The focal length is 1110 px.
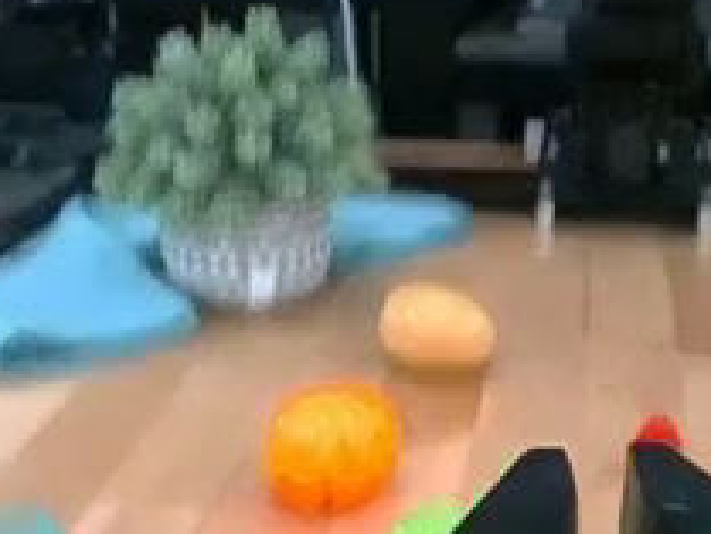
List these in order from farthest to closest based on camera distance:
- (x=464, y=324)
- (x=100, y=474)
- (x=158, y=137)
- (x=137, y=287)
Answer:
(x=137, y=287) > (x=158, y=137) > (x=464, y=324) > (x=100, y=474)

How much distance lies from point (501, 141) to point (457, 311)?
0.568m

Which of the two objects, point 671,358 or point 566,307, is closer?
point 671,358

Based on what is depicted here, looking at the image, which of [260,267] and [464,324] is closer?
[464,324]

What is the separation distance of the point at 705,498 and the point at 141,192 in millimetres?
501

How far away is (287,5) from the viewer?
1.084 metres

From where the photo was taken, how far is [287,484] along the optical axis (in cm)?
41.7

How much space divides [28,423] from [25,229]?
0.711 feet

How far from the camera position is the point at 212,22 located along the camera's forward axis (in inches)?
44.80

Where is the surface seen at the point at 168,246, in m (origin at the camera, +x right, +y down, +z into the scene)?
(-0.096, -0.010, 0.594)

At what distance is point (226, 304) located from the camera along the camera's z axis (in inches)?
23.57

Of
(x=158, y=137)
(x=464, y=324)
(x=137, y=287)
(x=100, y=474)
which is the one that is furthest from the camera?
(x=137, y=287)

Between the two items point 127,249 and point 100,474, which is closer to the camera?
point 100,474

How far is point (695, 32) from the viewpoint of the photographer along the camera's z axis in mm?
677

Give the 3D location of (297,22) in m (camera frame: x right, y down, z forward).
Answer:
(-0.052, -0.237, 1.091)

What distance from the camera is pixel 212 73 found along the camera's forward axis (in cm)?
57.1

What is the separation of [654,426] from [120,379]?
0.827ft

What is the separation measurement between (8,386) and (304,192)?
0.167m

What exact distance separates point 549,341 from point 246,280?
16.1cm

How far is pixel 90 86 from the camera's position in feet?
9.697

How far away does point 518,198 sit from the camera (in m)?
0.743

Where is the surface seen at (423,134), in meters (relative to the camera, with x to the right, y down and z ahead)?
(0.070, -0.129, 1.081)

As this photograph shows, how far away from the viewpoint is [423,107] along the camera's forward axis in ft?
3.507
